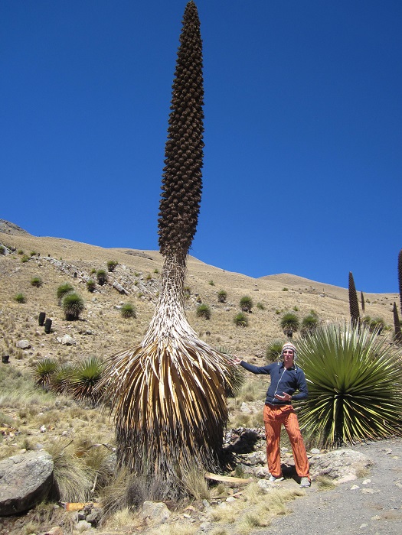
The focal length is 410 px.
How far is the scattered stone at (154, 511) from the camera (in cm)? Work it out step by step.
Edge pixels: (141, 512), (171, 512)
Real span ~ 38.0 cm
Apparent span = 171 - 141 = 30 px
Depth = focal length * real span / apparent span = 410 * 38.0 / 30 = 519.3 cm
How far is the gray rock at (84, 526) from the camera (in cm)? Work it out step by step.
Edge pixels: (75, 526), (91, 526)
Real span ~ 19.9 cm
Apparent span = 91 - 75 = 16 px
Depth = focal length * real span / apparent span = 410 * 19.9 / 16 = 509.9 cm
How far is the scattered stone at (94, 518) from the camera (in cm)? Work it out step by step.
Edge pixels: (94, 509), (94, 526)
Real span ~ 23.6 cm
Apparent span = 526 - 509 = 17 px
Depth = focal length * real span / apparent span = 410 * 23.6 / 17 = 569.2 cm
